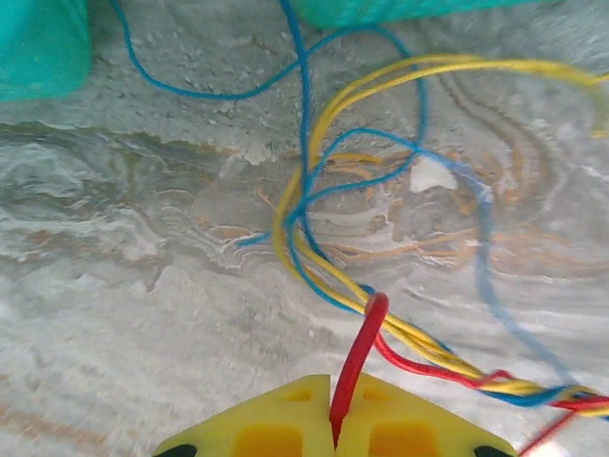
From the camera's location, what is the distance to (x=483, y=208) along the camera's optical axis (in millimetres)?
199

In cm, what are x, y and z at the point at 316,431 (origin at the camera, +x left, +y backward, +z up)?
(-0.2, -6.7, -3.1)

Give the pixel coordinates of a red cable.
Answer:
(360, 345)

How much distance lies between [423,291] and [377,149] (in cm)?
6.7

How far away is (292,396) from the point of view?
0.262ft

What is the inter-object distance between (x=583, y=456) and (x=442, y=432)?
185 millimetres

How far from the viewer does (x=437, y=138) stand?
199 millimetres

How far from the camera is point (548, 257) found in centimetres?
19.8

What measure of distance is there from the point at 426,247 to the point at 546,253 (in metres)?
0.06

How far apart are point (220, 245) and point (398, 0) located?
121mm

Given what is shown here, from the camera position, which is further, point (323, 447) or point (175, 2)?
point (175, 2)

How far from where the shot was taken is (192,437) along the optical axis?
6.7 cm

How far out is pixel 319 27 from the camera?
197 millimetres

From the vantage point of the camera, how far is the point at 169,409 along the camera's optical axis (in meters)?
0.19

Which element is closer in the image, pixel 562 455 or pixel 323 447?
pixel 323 447

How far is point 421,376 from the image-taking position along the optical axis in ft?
0.64

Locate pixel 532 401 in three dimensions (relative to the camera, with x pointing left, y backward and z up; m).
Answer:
(-0.104, -0.193, -0.078)
